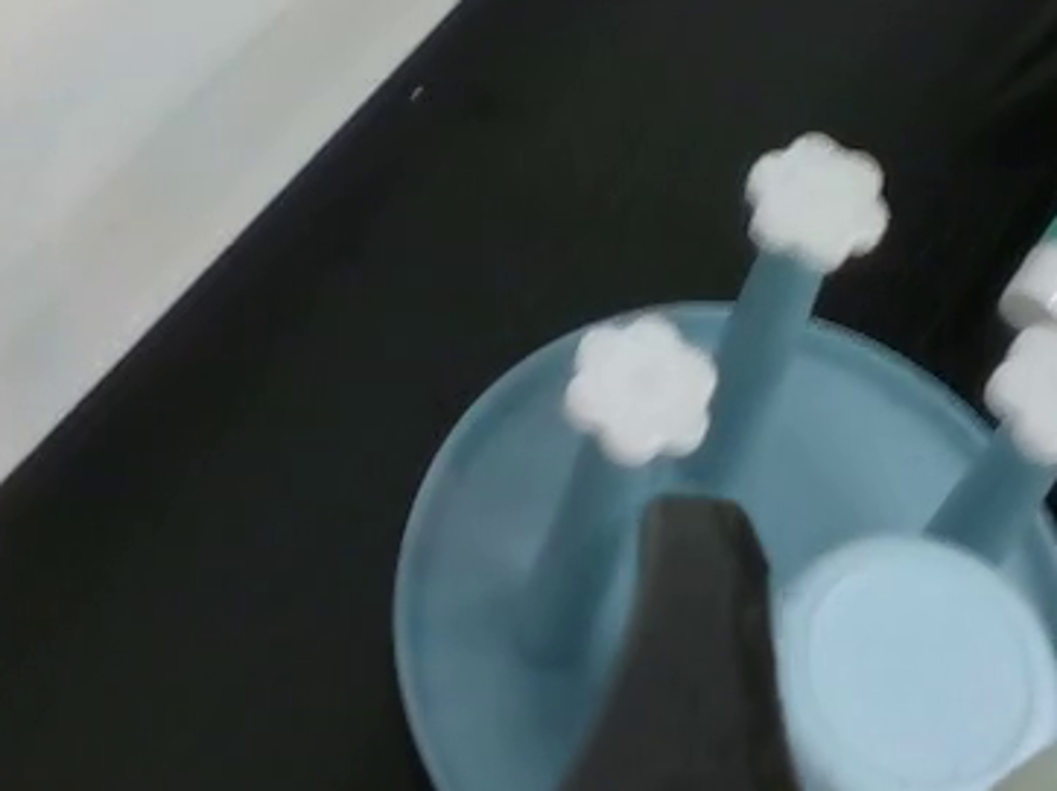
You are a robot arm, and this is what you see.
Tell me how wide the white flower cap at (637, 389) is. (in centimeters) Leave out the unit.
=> 3.0
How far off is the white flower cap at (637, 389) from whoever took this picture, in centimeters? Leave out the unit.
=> 36.5
